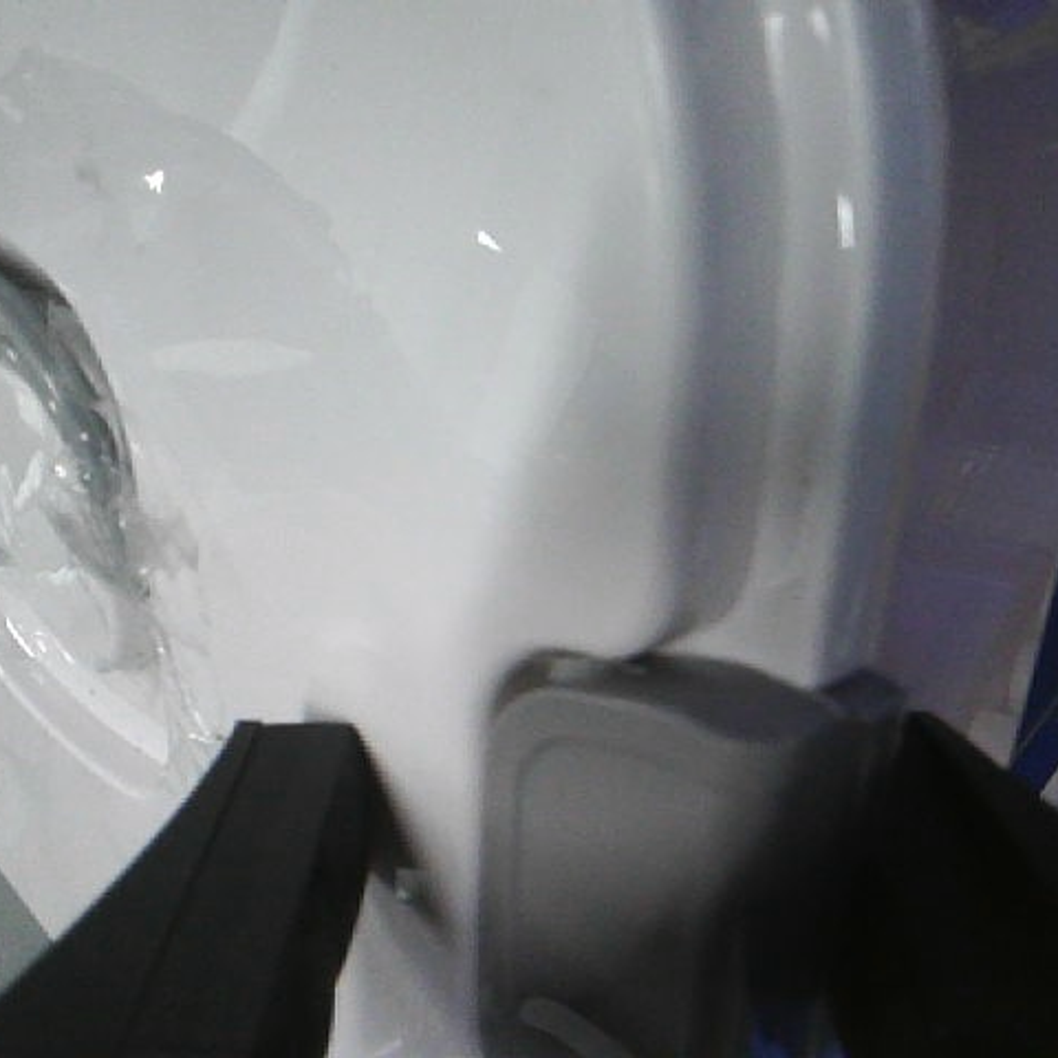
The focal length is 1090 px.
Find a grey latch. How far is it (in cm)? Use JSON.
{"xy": [673, 803], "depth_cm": 7.8}
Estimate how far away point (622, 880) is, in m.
0.083
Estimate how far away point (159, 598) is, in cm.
13.5
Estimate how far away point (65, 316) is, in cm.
12.6
